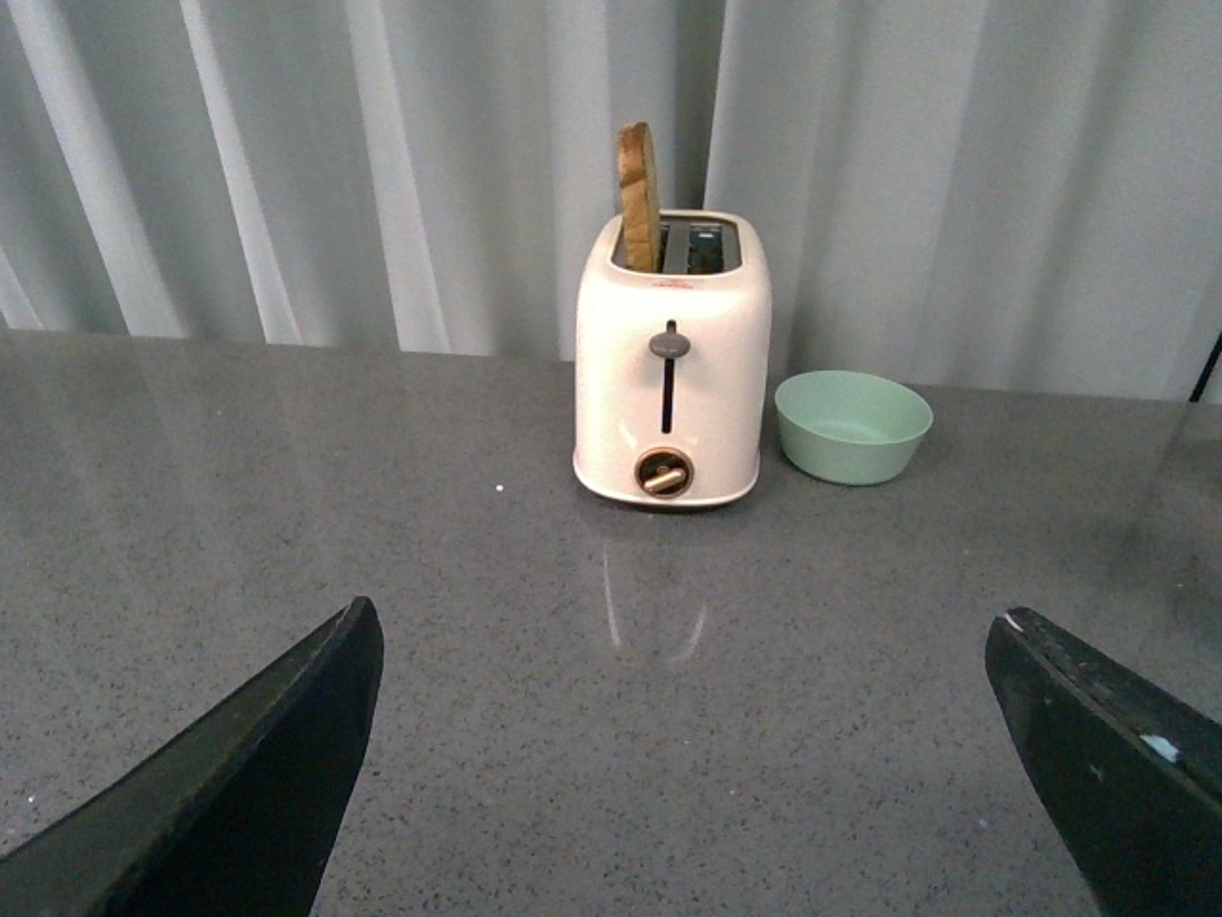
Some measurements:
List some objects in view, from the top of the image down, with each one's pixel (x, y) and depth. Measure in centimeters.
1. bread slice: [638, 188]; 50.0 cm
2. gray curtain: [1011, 193]; 64.3 cm
3. white toaster: [671, 363]; 46.5 cm
4. green bowl: [837, 426]; 64.7 cm

